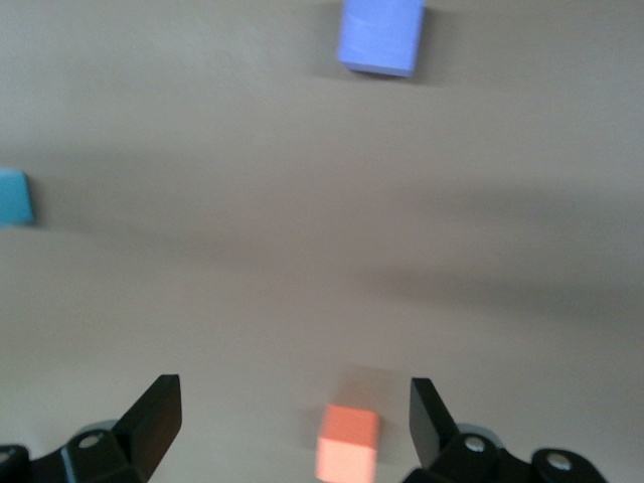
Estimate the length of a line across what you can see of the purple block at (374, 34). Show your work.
Real size: about 6.3 cm
Endpoints: (339, 31), (419, 39)
Size in pixels = sqrt((419 - 339)^2 + (39 - 31)^2) = 80 px
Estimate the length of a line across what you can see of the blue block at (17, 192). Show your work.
Real size: about 6.7 cm
Endpoints: (17, 170), (17, 225)
Size in pixels = 225 - 170 = 55 px
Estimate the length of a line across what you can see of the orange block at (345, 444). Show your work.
Real size: about 6.8 cm
Endpoints: (317, 442), (376, 447)
Size in pixels = sqrt((376 - 317)^2 + (447 - 442)^2) = 59 px
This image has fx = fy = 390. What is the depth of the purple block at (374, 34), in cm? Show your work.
Depth = focal length * real size / size in pixels = 390 * 6.3 / 80 = 30.7 cm
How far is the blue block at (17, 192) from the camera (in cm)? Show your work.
Depth = focal length * real size / size in pixels = 390 * 6.7 / 55 = 47.5 cm
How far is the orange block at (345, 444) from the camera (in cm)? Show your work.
Depth = focal length * real size / size in pixels = 390 * 6.8 / 59 = 44.9 cm
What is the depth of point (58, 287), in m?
0.511
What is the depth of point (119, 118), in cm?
42.3
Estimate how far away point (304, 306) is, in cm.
45.8
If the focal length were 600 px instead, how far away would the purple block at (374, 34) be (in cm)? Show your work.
Depth = focal length * real size / size in pixels = 600 * 6.3 / 80 = 47.2 cm
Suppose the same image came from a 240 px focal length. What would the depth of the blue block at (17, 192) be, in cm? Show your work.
Depth = focal length * real size / size in pixels = 240 * 6.7 / 55 = 29.2 cm
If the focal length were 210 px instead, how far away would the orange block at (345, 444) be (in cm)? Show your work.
Depth = focal length * real size / size in pixels = 210 * 6.8 / 59 = 24.2 cm
